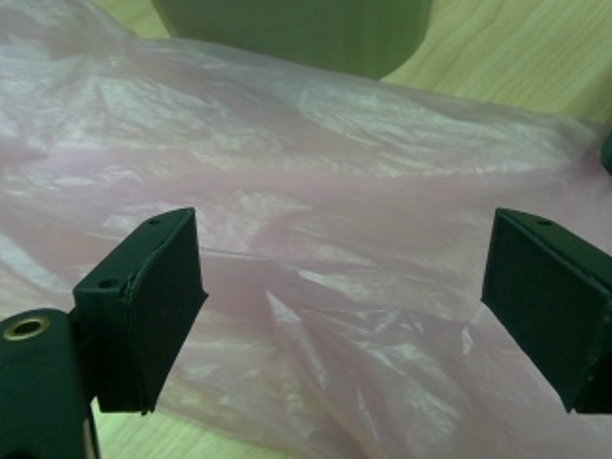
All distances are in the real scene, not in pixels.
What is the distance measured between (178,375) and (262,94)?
5.95 inches

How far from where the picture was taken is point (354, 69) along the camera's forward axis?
0.226 m

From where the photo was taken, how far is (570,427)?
5.09 inches

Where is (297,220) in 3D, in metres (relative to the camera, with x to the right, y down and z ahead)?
(-0.004, -0.004, 0.189)

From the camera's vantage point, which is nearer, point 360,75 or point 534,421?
point 534,421

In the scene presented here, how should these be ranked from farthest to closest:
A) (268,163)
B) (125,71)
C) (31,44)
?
1. (31,44)
2. (125,71)
3. (268,163)

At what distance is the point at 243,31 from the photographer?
0.202m

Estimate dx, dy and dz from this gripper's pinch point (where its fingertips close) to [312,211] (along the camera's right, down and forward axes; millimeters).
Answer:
(-8, -16, 77)

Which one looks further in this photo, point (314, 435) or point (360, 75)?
point (360, 75)

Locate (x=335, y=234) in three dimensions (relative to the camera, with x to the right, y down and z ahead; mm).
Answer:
(13, 2, 182)

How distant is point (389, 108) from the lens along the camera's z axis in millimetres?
222

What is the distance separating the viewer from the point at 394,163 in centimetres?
19.9

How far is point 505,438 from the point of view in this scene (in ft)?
0.429

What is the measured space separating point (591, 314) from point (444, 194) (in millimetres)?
118

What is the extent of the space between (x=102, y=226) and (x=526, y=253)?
7.43 inches

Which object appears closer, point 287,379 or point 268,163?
point 287,379

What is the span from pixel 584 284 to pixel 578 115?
16.6cm

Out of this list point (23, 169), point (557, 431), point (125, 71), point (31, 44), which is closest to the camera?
point (557, 431)

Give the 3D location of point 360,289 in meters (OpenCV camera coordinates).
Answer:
(0.022, 0.024, 0.166)

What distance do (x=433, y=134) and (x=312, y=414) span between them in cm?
14.2

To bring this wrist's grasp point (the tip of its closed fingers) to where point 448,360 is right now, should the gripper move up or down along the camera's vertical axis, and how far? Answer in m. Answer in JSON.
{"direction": "down", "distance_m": 0.039}

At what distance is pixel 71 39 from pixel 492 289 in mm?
351

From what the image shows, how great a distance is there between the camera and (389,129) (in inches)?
8.39

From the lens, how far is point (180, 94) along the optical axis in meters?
0.255

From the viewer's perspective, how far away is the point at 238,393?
0.152 metres

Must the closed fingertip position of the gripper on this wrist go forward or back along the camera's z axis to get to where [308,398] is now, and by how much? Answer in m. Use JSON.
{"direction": "forward", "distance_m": 0.033}

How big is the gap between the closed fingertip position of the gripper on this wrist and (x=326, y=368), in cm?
5.8
